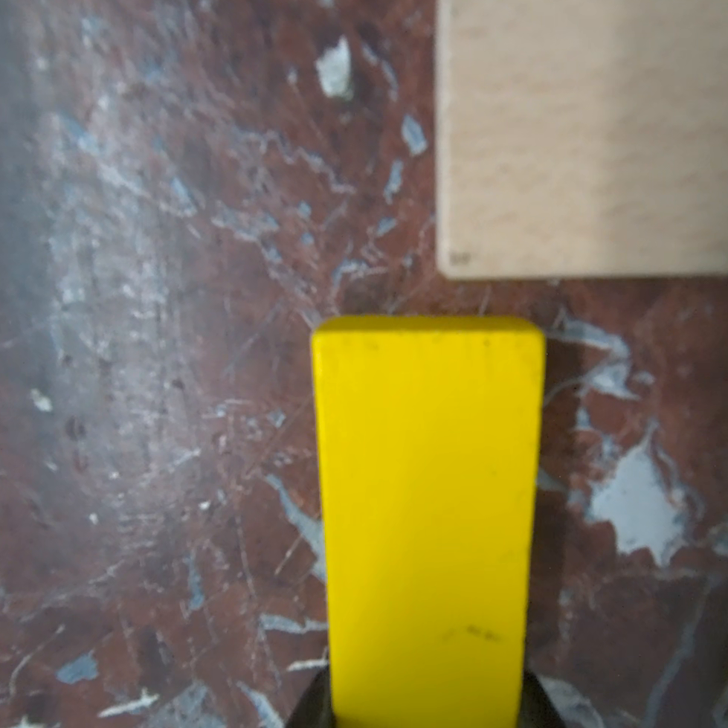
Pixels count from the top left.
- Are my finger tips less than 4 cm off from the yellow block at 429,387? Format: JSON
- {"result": false}
